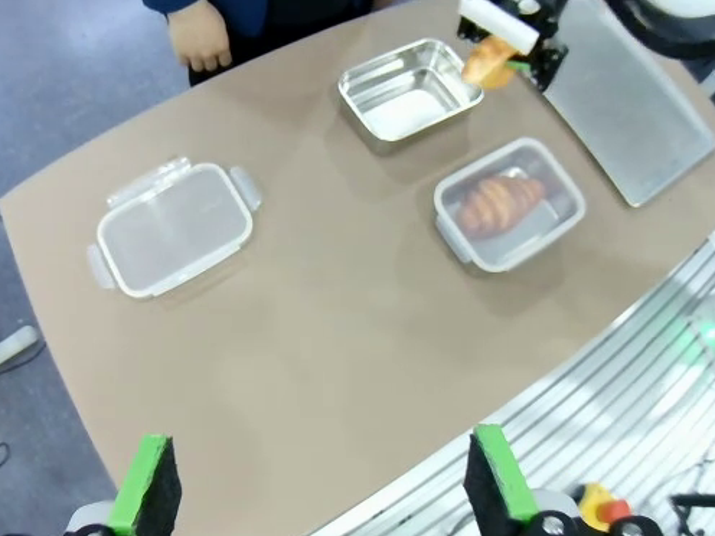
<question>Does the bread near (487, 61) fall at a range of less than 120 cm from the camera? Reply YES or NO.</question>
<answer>YES</answer>
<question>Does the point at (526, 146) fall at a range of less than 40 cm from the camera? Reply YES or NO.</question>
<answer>NO</answer>
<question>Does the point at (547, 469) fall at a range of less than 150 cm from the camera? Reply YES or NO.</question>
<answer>YES</answer>
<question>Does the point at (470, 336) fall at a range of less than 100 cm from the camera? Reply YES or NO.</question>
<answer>YES</answer>
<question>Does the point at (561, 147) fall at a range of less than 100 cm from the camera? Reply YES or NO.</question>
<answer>YES</answer>
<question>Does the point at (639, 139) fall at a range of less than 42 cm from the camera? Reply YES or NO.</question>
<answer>NO</answer>
